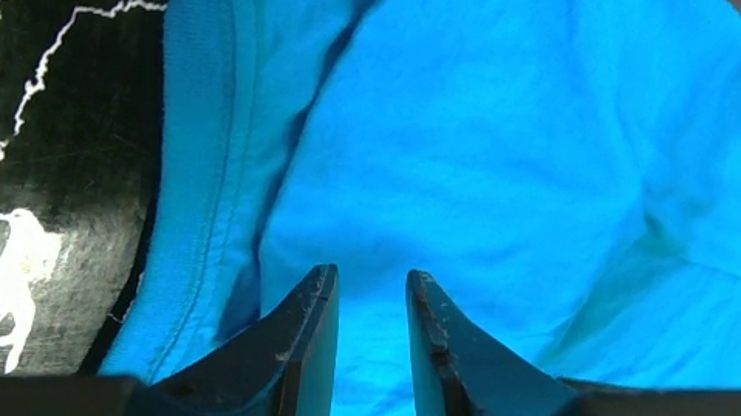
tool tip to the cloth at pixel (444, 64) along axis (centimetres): 5.8
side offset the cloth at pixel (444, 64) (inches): 0.8 right
